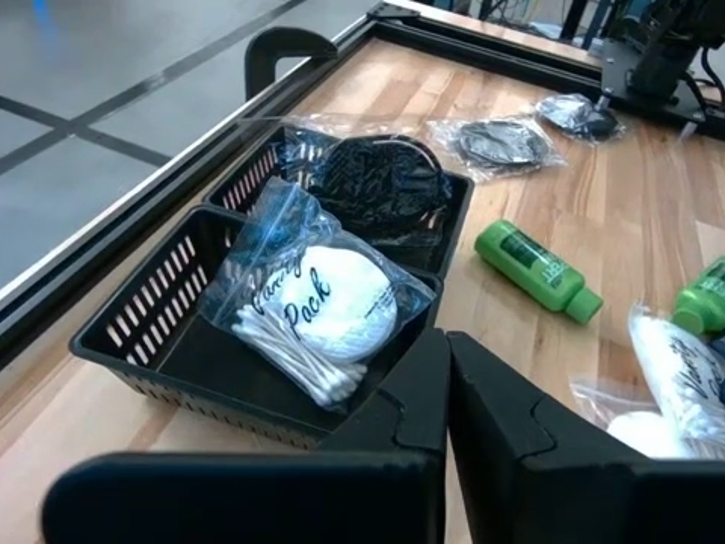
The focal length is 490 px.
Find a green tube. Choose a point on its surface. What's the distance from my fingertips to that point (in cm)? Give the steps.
Where the fingertips would meet: at (444, 360), depth ≈ 11.0 cm
Green tube: at (544, 277), depth ≈ 35.3 cm
Ahead = object depth − fingertip depth = 35.3 − 11.0 = 24.3 cm
Right of the fingertips ≈ 9.5 cm
Down from the fingertips ≈ -1.8 cm
Distance = √(ahead² + right² + down²) = √(24.3² + 9.5² + (-1.8)²) = 26.2 cm
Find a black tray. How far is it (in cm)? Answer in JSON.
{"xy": [178, 360], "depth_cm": 28.5}
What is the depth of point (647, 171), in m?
0.53
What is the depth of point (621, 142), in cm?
57.0
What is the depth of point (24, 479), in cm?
23.0
